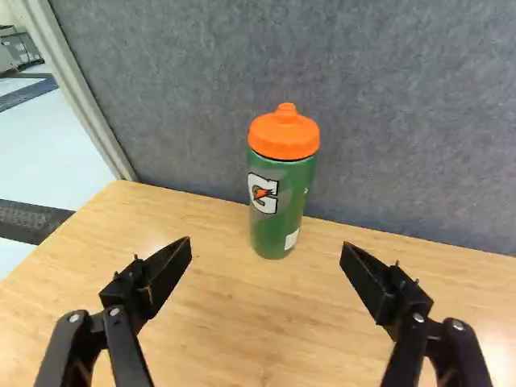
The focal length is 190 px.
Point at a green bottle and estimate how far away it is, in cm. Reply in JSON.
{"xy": [284, 137], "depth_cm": 16.6}
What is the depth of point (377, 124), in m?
0.251
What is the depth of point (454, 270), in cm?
29.6
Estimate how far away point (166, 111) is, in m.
0.306
